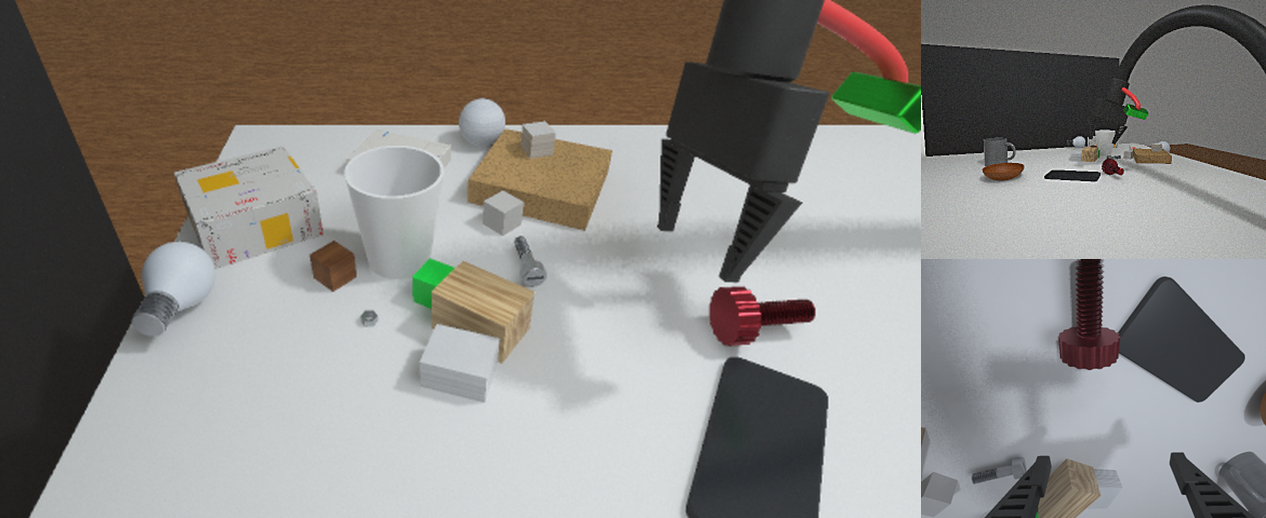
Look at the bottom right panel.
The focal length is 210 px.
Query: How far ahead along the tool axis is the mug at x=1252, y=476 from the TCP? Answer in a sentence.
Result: In the pointing direction, the distance still to close between the jaws and the mug at x=1252, y=476 is 149mm.
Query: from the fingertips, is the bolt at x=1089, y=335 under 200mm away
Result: Yes
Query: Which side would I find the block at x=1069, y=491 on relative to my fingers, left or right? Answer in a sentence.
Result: To grasp the block at x=1069, y=491, the jaws have to slide left.
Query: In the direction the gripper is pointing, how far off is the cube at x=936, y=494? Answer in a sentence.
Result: Depth-wise, along the approach, the cube at x=936, y=494 lies in front of the fingers by 40mm.
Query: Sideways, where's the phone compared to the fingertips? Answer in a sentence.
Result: Measured sideways from the fingers, the position of the phone is 71mm to the right.
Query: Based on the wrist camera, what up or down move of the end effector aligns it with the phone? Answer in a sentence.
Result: The vertical component of the phone's offset from the gripper axis, in the wrist image, is 55mm up.
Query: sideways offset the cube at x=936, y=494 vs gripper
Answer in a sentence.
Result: The left/right gap between the gripper fingers and the cube at x=936, y=494 measures 175mm to the left.
